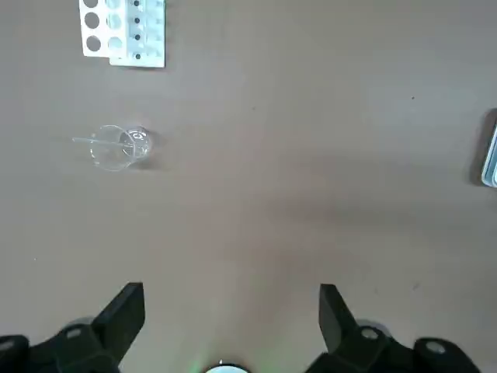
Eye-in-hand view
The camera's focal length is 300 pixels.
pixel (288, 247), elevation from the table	0.000 m.
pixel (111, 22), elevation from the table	0.098 m.
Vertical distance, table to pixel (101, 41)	0.098 m.
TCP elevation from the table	0.455 m.
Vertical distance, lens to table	0.594 m.
